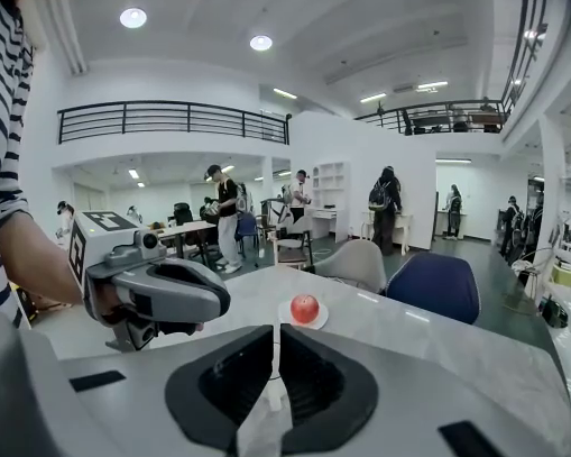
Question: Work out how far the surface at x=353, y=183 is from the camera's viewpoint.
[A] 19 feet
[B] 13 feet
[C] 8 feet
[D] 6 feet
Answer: B

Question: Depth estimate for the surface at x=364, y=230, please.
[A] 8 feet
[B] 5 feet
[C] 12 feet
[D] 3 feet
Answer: C

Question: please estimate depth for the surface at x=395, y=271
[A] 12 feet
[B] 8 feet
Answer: B

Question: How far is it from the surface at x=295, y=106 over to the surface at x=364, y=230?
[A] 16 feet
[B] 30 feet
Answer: A

